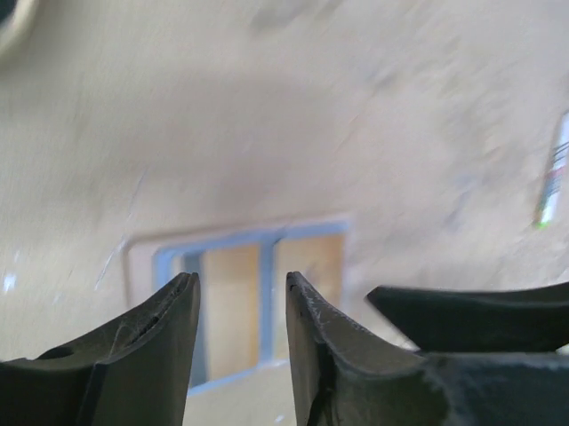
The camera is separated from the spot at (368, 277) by 310 mm.
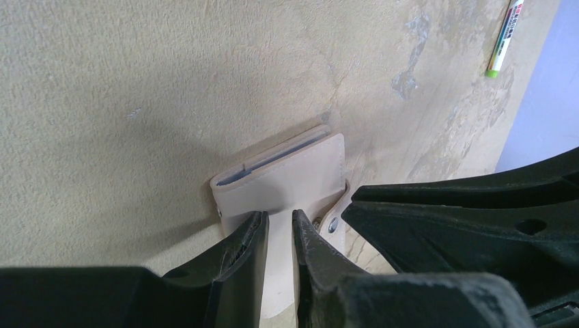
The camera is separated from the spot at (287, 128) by 156 mm.
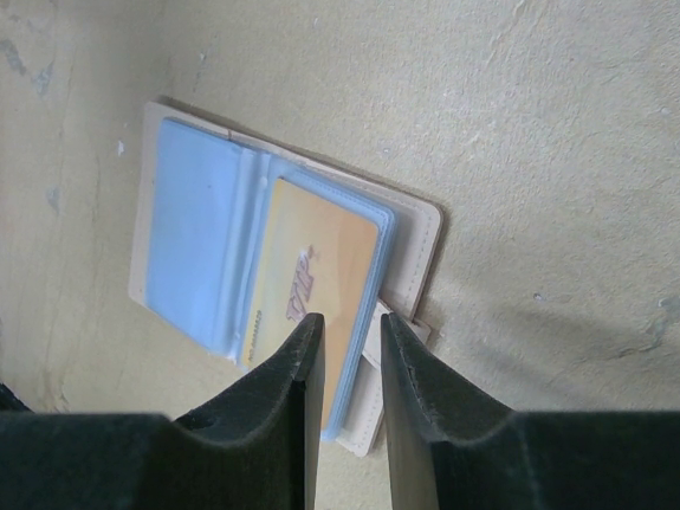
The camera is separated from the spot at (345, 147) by 190 mm.
